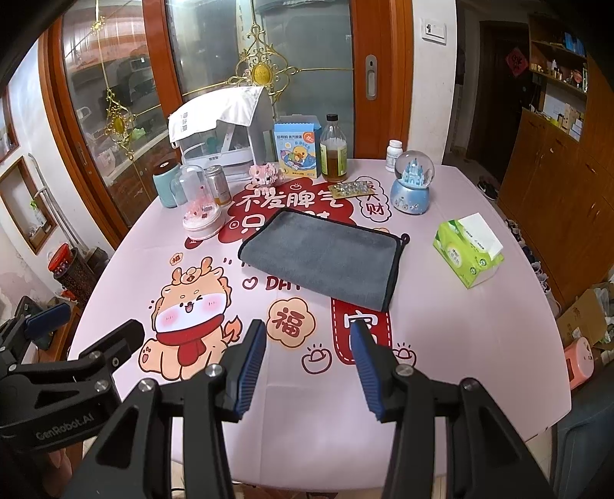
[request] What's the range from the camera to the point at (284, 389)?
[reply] 11.9 in
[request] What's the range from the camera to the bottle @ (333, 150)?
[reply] 22.6 in
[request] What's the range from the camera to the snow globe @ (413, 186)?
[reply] 19.2 in
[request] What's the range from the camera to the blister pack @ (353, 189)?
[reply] 24.1 in
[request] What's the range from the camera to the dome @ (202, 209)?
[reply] 19.8 in
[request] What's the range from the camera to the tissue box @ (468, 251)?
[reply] 14.3 in
